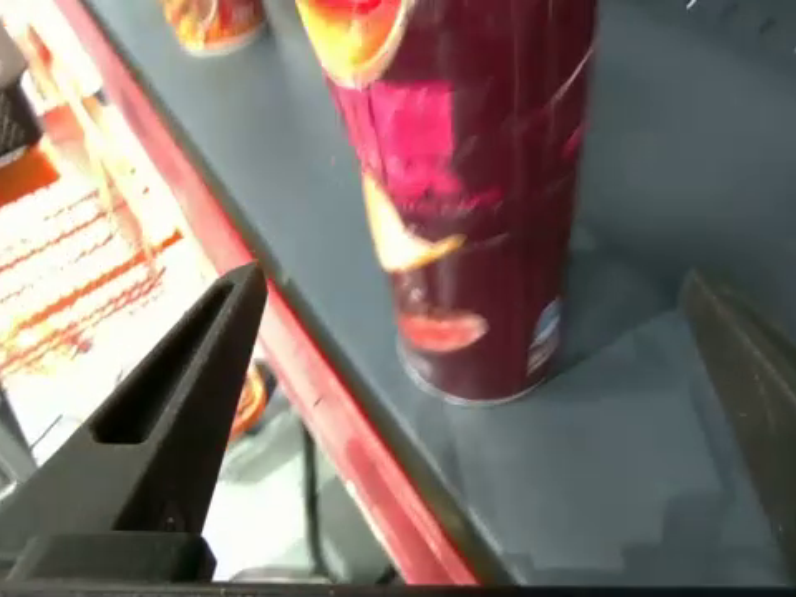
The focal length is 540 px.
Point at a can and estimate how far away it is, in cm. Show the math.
Pixel: (218, 25)
Edges: (173, 28), (262, 28)
Size in the image = 262 - 173 = 89 px
Actual size ~ 6.1 cm
Distance from the camera = focal length * actual size / size in the image = 540 * 6.1 / 89 = 37.0 cm
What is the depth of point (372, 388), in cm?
22.0
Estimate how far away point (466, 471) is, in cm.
19.7
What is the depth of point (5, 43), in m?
0.494
